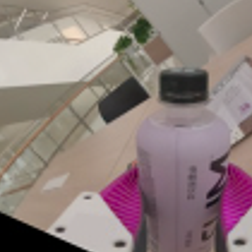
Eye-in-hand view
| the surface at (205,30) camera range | 2.8 feet |
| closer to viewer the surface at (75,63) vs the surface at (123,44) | The surface at (123,44) |
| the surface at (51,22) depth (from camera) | 15.5 feet |
